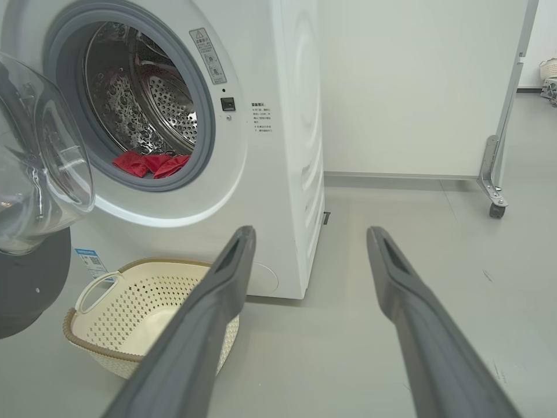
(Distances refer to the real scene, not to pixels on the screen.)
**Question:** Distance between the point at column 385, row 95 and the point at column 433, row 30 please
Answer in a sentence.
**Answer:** Measured in 3D, the distance from the point at column 385, row 95 to the point at column 433, row 30 is 21.8 centimetres.

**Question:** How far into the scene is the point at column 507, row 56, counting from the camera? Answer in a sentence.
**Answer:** The point at column 507, row 56 lies at roughly 81.7 centimetres from the camera.

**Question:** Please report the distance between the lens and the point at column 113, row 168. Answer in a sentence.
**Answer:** The point at column 113, row 168 sits 62.4 centimetres from the camera.

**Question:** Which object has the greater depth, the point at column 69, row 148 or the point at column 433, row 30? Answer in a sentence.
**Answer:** Looking at the point at column 69, row 148 and the point at column 433, row 30, the one further back is the point at column 433, row 30.

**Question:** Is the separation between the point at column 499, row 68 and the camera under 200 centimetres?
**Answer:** Yep.

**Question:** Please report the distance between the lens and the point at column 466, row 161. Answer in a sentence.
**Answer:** The distance from the camera to the point at column 466, row 161 is 98.4 centimetres.

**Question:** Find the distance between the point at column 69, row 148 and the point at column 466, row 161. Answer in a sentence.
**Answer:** Going straight from the point at column 69, row 148 to the point at column 466, row 161 covers 113.1 centimetres.

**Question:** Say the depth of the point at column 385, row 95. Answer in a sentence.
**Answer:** The camera is separated from the point at column 385, row 95 by 95.9 centimetres.

